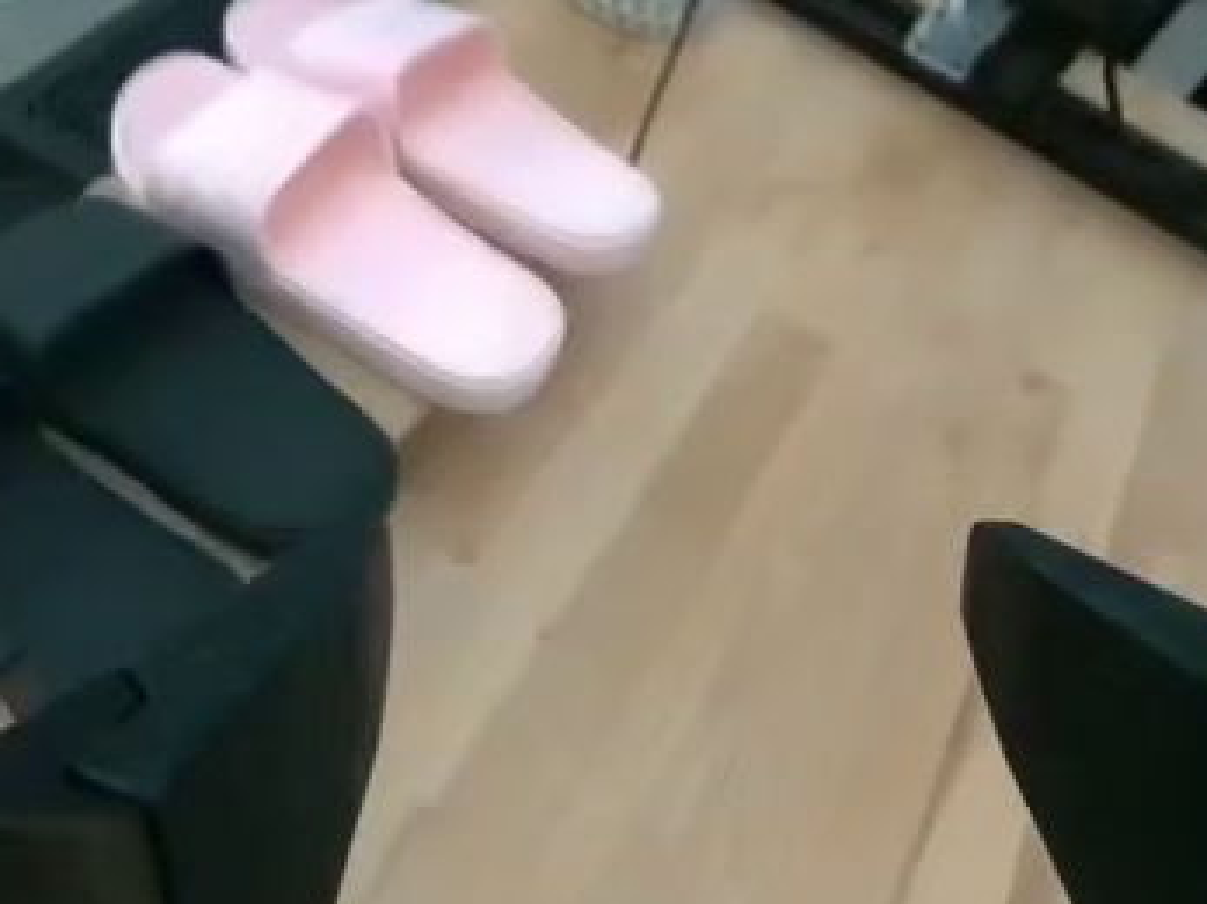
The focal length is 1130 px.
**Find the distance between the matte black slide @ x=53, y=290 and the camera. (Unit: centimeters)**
43.0 centimeters

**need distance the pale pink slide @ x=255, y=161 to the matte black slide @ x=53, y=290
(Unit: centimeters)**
10.3 centimeters

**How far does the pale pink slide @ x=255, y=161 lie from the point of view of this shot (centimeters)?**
48.7 centimeters

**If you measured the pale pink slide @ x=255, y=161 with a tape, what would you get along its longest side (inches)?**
9.7 inches

